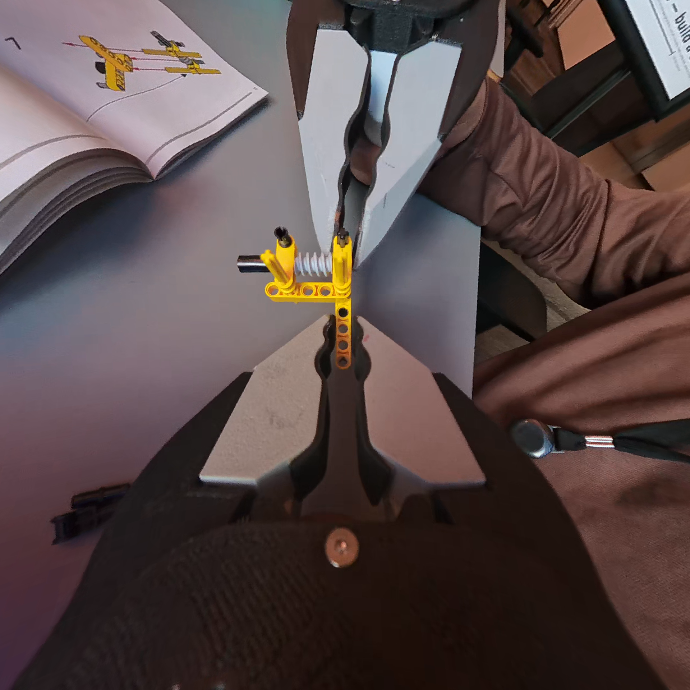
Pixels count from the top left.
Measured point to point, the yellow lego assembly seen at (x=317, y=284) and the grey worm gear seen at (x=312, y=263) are 9 millimetres apart.
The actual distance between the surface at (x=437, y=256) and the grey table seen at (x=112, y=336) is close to 238 millimetres.
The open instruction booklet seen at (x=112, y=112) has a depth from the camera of 146 millimetres.
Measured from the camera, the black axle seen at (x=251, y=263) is 116 millimetres away.
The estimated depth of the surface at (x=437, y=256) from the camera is 258 millimetres.
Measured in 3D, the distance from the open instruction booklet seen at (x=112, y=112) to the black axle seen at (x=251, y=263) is 120 millimetres.
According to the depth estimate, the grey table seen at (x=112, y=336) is 124 millimetres from the camera.
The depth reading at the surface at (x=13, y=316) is 111 millimetres.
